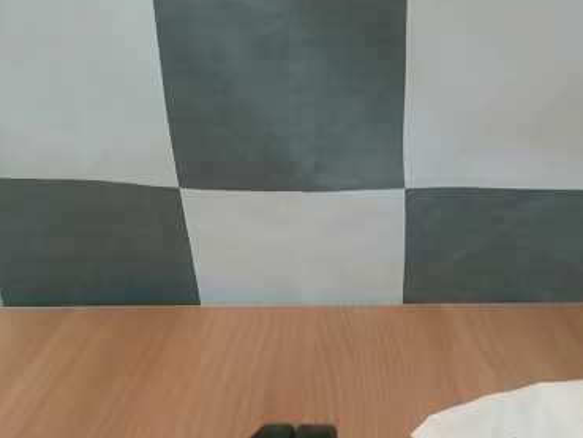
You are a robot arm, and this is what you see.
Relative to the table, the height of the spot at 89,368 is zero centimetres.
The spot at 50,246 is five centimetres above the table.
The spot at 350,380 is zero centimetres above the table.
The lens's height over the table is twenty-three centimetres.
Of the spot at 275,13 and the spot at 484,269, the spot at 275,13 is higher.
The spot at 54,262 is three centimetres above the table.
